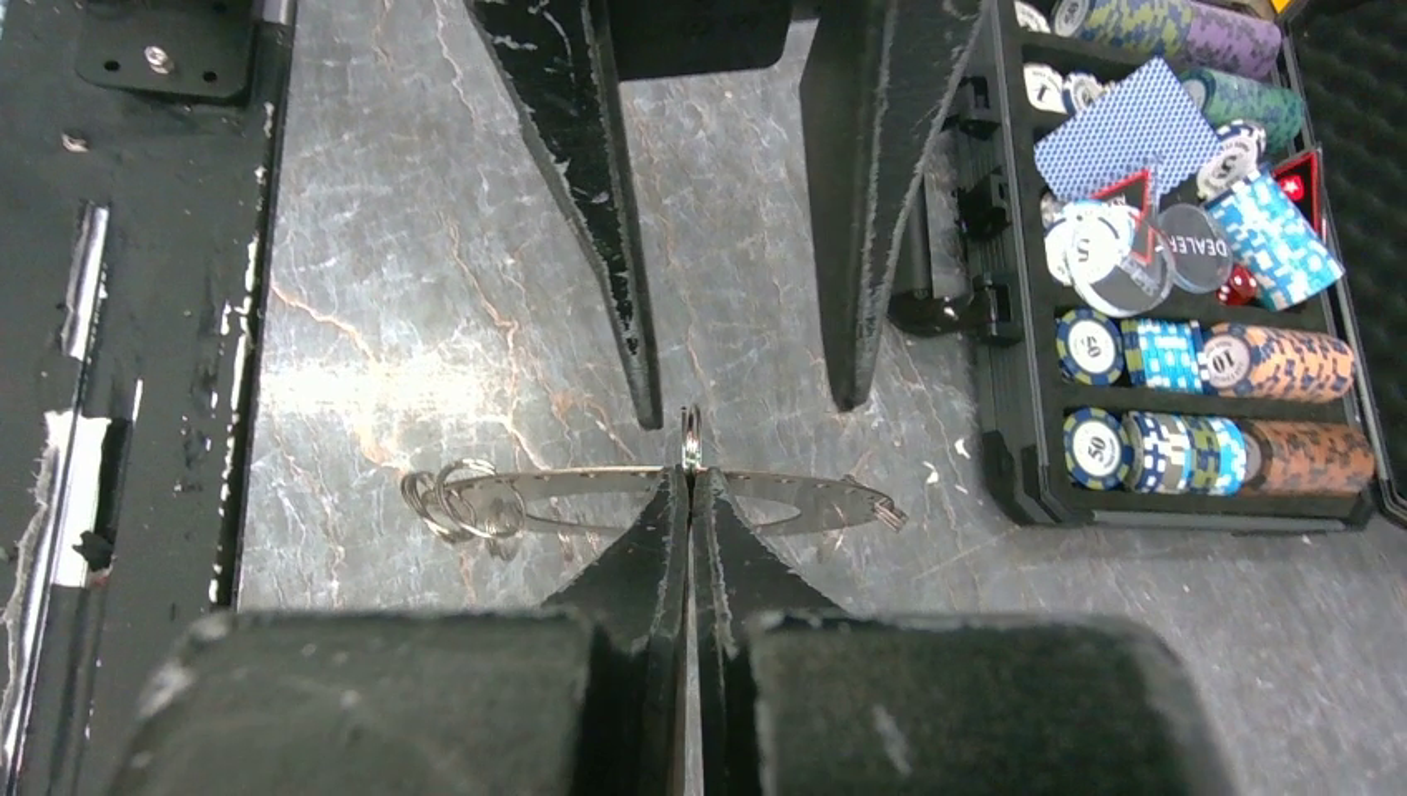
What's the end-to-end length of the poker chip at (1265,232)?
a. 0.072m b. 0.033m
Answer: a
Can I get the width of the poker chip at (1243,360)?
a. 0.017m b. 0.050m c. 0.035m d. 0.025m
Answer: c
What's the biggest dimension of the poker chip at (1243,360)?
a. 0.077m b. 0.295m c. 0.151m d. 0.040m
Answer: a
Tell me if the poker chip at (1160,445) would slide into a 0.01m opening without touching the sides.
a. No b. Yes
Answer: a
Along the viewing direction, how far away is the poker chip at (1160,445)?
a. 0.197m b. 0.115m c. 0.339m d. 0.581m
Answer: c
